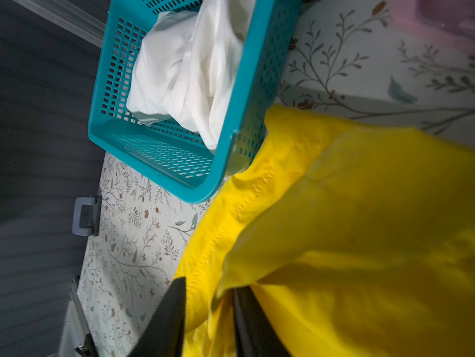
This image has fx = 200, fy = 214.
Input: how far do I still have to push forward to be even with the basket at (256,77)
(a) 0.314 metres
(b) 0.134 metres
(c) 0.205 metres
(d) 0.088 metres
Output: d
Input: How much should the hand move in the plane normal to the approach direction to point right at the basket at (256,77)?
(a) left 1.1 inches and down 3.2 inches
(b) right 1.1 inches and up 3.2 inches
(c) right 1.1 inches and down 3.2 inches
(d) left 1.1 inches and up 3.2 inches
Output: b
